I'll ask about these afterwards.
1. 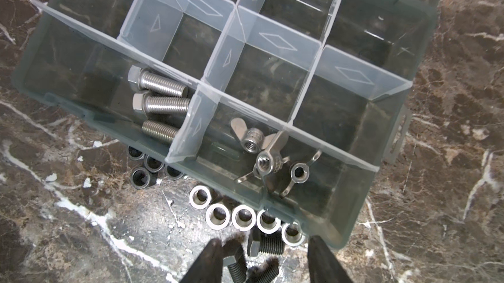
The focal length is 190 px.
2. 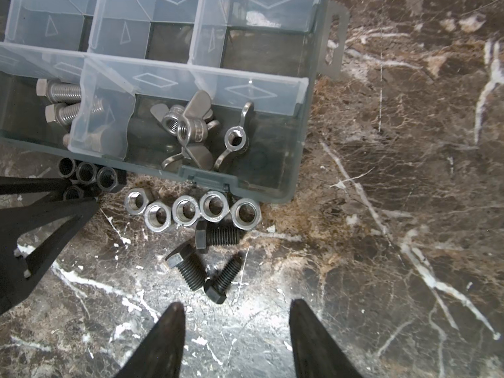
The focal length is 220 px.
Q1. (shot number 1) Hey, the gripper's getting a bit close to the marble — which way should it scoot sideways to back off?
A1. right

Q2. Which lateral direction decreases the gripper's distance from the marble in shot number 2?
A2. right

